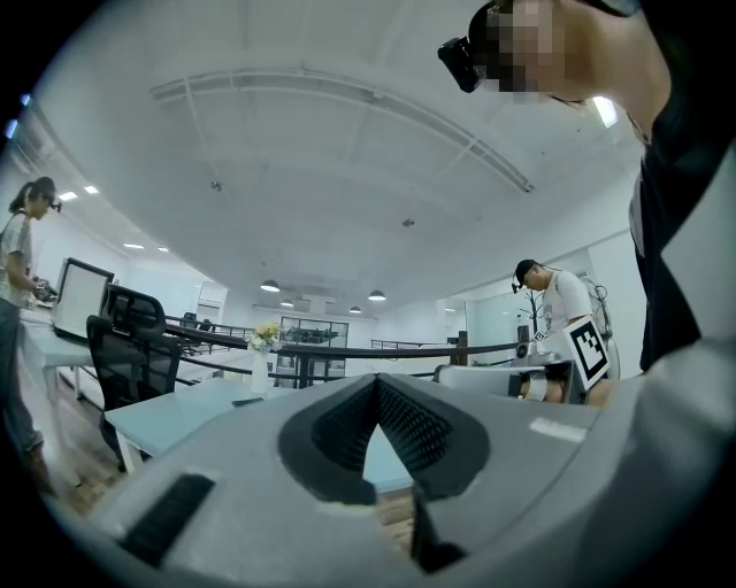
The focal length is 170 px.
Question: Checking: how far is the spot at pixel [323, 418] from my camera right now (feet)?
Answer: 0.2 ft

Question: Depth-wise, which is further back, the spot at pixel [282, 267] or the spot at pixel [229, 204]?
Answer: the spot at pixel [282, 267]

Question: what depth is the spot at pixel [408, 254] at
Use feet.
Answer: 15.4 ft

Question: Out of the spot at pixel [388, 247] and the spot at pixel [238, 346], which one is the farther away?
Answer: the spot at pixel [388, 247]

Question: Determine whether the spot at pixel [476, 165] is positioned at a distance of less than 3.8 ft from the camera.
Answer: no

